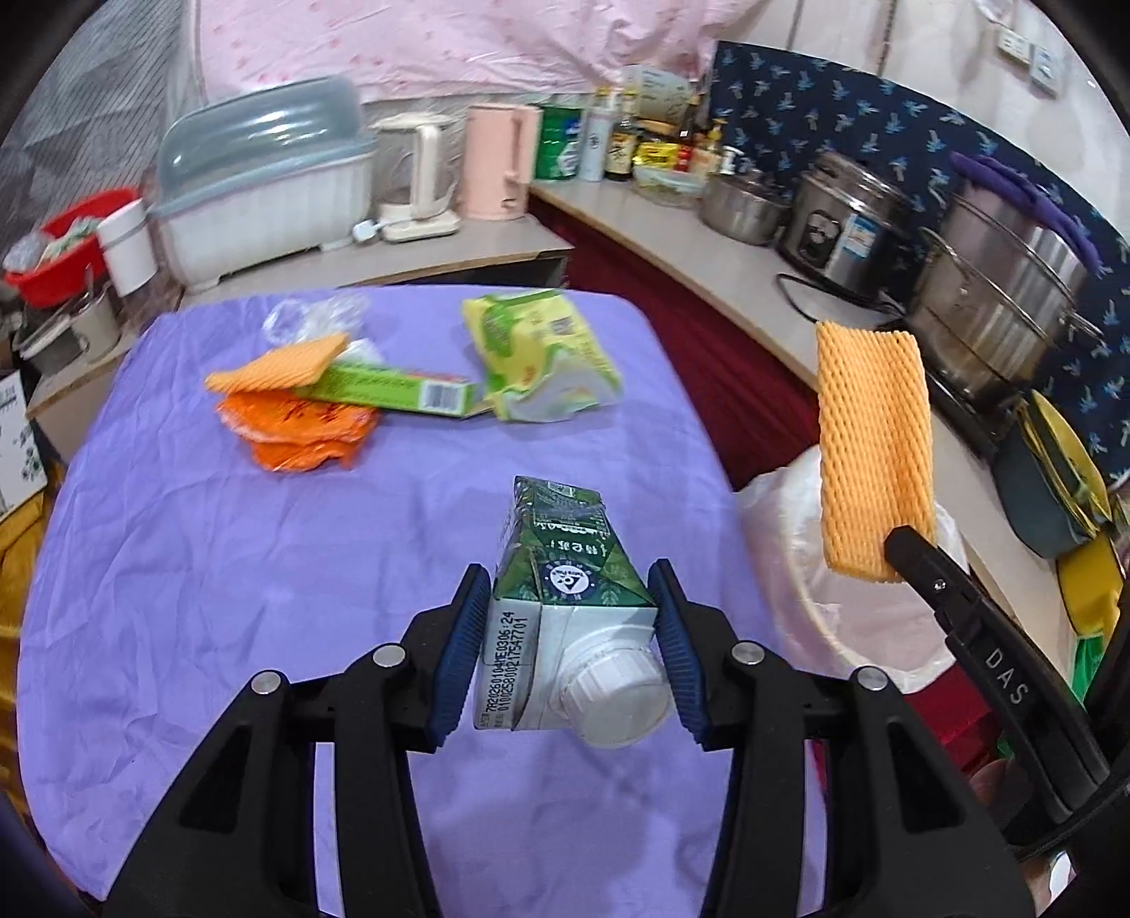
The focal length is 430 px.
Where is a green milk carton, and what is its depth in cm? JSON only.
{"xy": [569, 601], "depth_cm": 10.0}
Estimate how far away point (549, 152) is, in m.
0.776
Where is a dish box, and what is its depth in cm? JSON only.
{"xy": [262, 191], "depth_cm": 43.5}
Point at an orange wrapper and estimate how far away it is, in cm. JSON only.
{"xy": [297, 431], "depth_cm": 27.5}
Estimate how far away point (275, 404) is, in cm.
29.9
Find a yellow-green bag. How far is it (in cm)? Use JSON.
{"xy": [537, 354], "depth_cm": 31.5}
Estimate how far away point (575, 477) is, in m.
0.342
